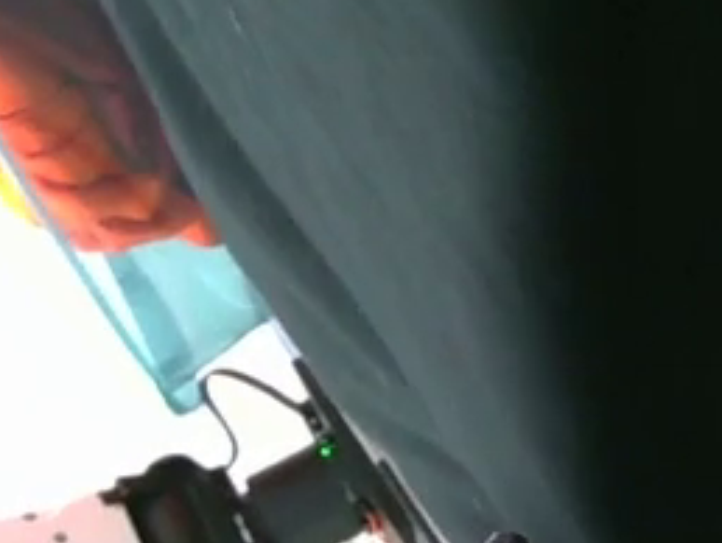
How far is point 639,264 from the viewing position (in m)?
0.099

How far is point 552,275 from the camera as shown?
0.100 meters

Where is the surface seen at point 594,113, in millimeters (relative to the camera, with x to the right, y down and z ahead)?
(19, -13, 90)

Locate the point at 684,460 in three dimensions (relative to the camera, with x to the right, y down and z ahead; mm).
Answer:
(34, 20, 112)

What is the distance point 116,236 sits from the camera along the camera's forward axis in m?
0.584

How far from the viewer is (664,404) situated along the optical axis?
108 mm

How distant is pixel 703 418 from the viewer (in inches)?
4.19

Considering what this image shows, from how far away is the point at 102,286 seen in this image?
2.031ft

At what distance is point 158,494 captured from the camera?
0.627 meters

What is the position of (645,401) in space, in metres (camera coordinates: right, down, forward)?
(0.029, 0.013, 0.109)

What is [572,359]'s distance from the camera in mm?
105

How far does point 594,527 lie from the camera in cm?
11.8
